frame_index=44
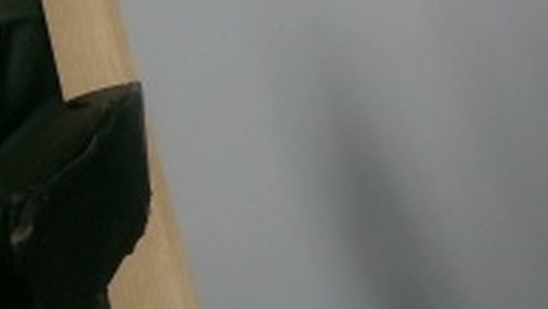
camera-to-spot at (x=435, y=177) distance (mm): 190
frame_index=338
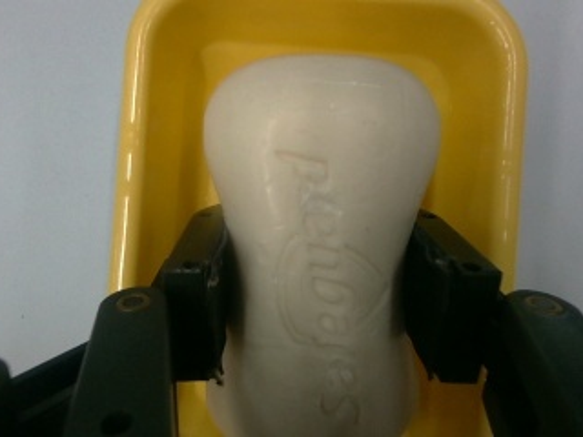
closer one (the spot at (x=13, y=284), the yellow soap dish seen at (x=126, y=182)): yellow soap dish seen at (x=126, y=182)
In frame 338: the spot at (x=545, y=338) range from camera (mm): 59
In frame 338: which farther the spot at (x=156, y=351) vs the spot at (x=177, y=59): spot at (x=177, y=59)
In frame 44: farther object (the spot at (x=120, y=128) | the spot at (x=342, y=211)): spot at (x=342, y=211)
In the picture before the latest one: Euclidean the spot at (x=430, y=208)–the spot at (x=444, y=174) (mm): 11
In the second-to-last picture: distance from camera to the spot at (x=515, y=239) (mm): 183
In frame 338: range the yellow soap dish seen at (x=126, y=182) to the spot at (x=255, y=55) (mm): 49
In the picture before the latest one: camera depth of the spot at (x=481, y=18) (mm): 196
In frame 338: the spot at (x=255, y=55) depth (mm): 107
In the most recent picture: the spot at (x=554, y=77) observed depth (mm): 129
